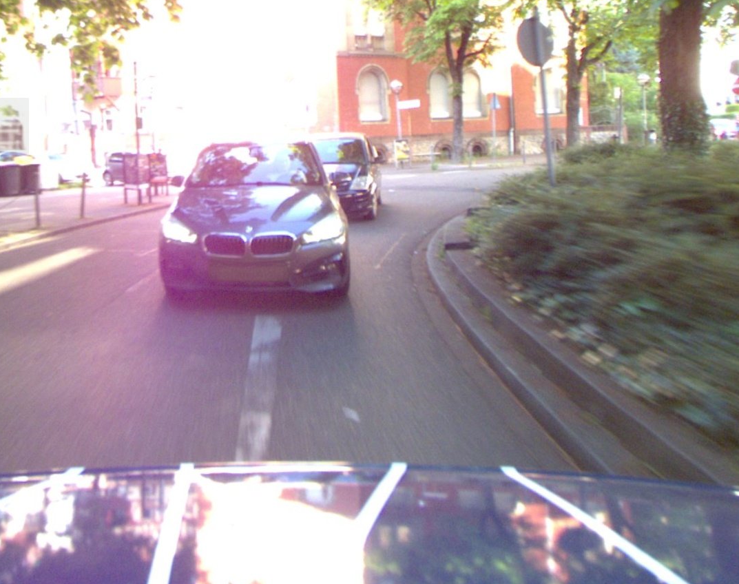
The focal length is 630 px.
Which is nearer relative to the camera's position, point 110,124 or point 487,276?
point 487,276

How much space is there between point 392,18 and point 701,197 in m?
26.2

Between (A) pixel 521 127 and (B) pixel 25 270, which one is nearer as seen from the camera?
(B) pixel 25 270

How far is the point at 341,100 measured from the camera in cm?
2823

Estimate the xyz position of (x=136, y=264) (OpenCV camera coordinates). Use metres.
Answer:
(-3.13, -0.27, 8.21)

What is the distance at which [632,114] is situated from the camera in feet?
128

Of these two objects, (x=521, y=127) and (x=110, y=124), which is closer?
(x=521, y=127)

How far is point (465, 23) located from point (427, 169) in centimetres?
607

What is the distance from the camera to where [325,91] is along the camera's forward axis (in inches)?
1114

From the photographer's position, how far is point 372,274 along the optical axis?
7914 mm

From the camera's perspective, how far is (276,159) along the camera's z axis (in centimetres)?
695

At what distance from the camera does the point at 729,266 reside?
18.3ft

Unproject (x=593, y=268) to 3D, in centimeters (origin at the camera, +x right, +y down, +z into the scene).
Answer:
(146, -21, 503)

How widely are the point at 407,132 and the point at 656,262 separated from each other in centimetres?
2707

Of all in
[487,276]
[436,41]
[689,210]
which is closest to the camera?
[689,210]

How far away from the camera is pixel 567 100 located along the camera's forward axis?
118 feet

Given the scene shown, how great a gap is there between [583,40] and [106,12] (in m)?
25.7

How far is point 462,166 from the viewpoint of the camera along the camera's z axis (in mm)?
28523

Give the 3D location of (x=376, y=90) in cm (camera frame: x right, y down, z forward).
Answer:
(35, -934, 2974)

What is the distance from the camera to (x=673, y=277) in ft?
13.8

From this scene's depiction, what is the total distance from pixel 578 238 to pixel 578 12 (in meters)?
29.2

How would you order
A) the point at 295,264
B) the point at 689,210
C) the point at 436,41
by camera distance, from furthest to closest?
1. the point at 436,41
2. the point at 689,210
3. the point at 295,264

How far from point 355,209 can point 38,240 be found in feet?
17.9
